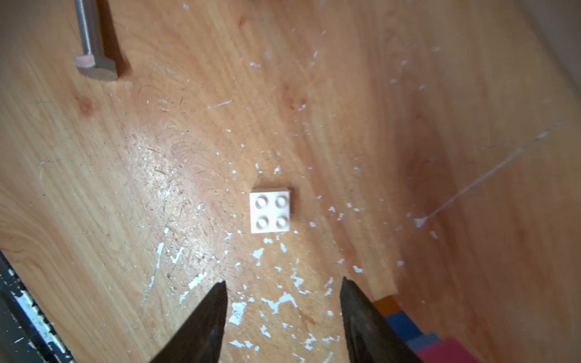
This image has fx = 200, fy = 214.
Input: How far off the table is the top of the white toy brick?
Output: ~2.3 centimetres.
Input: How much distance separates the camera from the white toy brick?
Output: ~16.5 centimetres.
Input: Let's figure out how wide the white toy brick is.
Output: ~3.2 centimetres.
